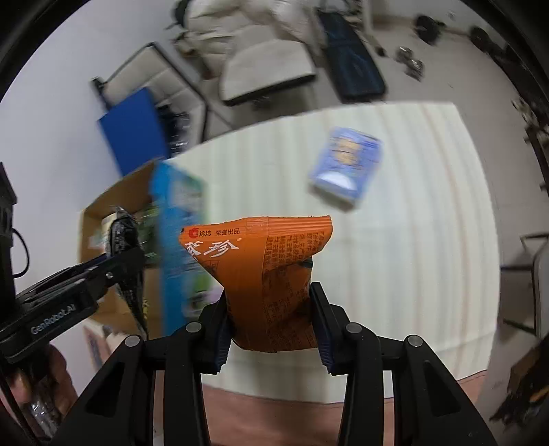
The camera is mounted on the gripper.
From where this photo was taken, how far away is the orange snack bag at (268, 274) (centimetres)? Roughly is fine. 9 cm
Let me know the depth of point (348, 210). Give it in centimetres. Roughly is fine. 27 cm
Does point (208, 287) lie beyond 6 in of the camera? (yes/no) yes
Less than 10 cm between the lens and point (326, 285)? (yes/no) no
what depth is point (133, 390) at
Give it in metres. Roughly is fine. 0.04 m
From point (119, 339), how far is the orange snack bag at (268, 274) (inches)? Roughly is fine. 23 in
